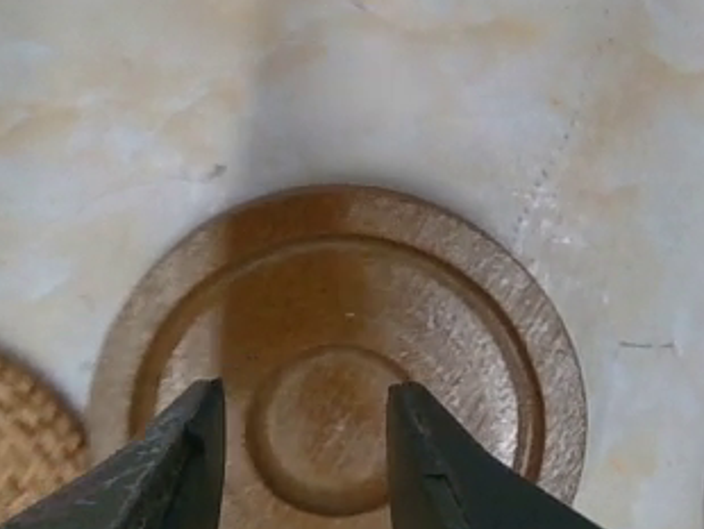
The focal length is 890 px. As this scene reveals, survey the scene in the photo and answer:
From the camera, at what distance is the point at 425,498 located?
96 millimetres

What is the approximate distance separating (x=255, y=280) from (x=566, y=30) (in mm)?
84

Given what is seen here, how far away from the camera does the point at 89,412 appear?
198 mm

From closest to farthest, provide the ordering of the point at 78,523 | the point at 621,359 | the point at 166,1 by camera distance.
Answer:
the point at 78,523, the point at 166,1, the point at 621,359

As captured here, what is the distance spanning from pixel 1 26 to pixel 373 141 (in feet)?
0.27

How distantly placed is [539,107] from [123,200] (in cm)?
9.2

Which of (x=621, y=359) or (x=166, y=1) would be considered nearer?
(x=166, y=1)

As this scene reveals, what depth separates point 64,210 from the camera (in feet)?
0.64

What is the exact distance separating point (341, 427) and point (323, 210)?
0.164 feet

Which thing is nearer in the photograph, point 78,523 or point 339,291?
point 78,523

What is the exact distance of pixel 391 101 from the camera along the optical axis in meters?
0.19

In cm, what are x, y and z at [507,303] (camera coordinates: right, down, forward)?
(3.4, 0.8, 19.5)

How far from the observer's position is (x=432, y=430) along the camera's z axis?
112 mm

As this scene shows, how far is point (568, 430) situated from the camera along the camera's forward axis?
7.93 inches

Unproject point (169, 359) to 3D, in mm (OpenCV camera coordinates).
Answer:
(-39, 20, 190)

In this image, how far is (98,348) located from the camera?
200mm

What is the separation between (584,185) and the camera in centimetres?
19.7

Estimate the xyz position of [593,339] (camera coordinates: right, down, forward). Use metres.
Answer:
(0.055, 0.017, 0.204)

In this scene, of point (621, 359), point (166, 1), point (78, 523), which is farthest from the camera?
point (621, 359)

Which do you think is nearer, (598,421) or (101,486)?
(101,486)

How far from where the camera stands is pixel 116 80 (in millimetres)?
188

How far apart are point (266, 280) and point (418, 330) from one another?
1.36 inches
